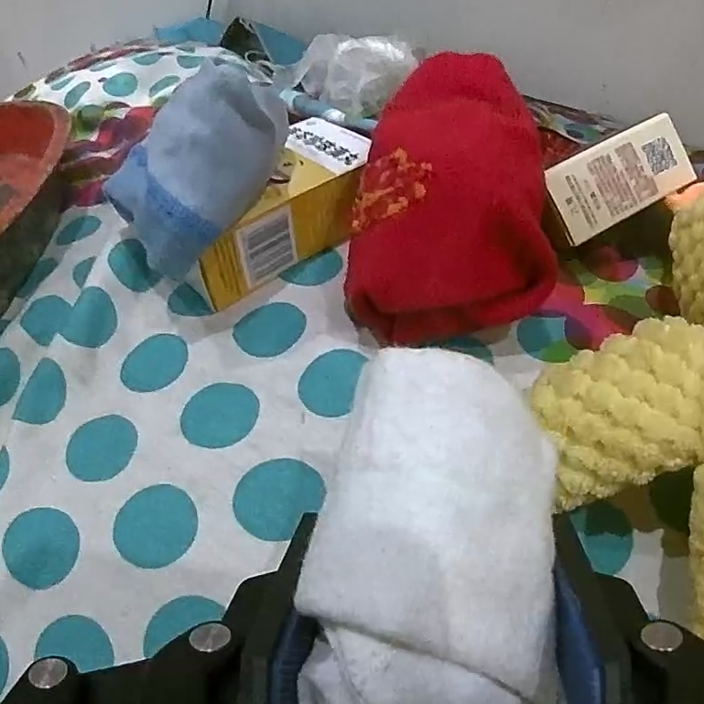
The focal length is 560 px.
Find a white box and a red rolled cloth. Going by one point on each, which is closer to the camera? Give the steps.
White box: at (622, 178), depth: about 18.6 cm
Red rolled cloth: at (457, 223), depth: about 15.0 cm
Comparison: 15.0 < 18.6
Closer to the camera: red rolled cloth
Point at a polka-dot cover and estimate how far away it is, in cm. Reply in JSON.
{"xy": [72, 498], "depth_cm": 13.3}
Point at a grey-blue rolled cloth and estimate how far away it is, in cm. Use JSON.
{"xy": [205, 168], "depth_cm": 14.6}
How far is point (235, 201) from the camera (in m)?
0.155
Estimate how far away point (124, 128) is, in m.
0.275
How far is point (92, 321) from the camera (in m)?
0.166
